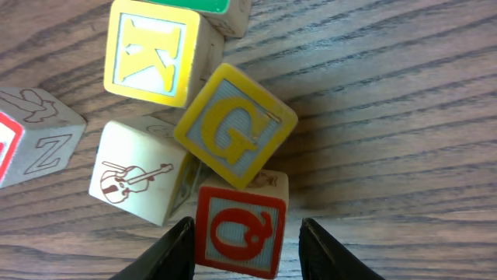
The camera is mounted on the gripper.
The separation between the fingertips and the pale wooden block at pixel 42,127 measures nine centimetres.
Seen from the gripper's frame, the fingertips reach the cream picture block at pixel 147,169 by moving three centimetres left, three centimetres up and zero centimetres forward.
